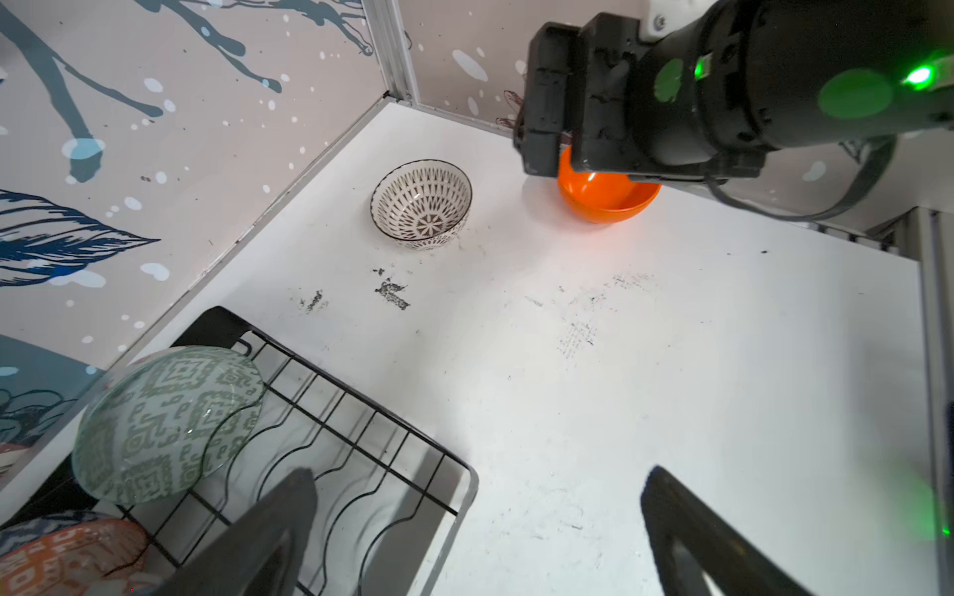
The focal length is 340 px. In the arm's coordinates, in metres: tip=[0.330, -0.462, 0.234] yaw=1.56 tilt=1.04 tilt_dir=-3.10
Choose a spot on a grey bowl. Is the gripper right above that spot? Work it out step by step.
Grey bowl: pixel (165, 423)
Spot straight below the gripper: (494, 510)
Offset right in the image: about -0.285 m
Offset up in the image: about 0.062 m
Image right, in the arm's axes = (cos(yaw), sin(yaw)) = (cos(1.56), sin(1.56)) = (0.011, 1.000)
Image up, in the arm's axes = (-sin(yaw), cos(yaw)) = (-1.000, 0.011)
Move = offset right * image right + offset up * image up = -0.285 * (0.011, 1.000) + 0.062 * (-1.000, 0.011) = (-0.065, -0.284) m
Target = tip + move = (0.330, -0.462) + (-0.065, -0.284) = (0.265, -0.746) m
Distance to move = sqrt((-0.065)^2 + (-0.284)^2) = 0.291 m
Lined up (within 0.02 m)? 0.291 >= 0.02, so no
